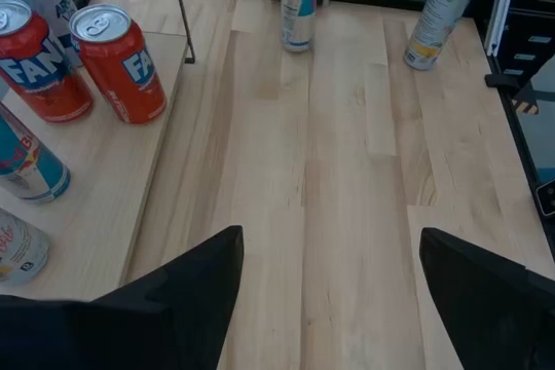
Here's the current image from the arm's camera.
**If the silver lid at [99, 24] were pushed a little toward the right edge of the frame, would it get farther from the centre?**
No

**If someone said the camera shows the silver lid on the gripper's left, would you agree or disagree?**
Agree

